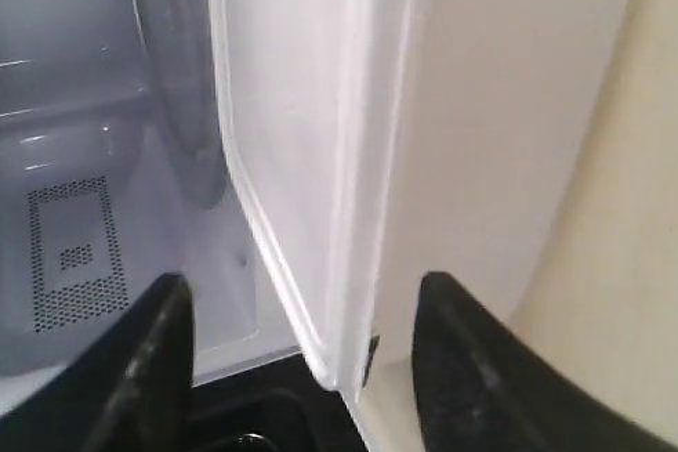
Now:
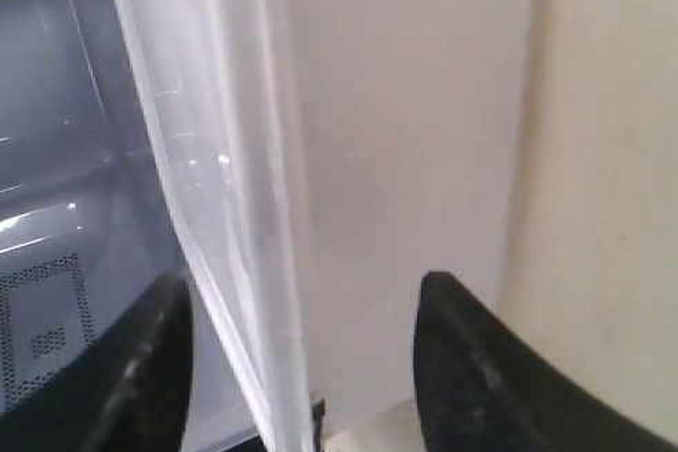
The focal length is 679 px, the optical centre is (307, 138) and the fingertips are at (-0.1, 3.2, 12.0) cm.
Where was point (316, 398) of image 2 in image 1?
[375, 333]
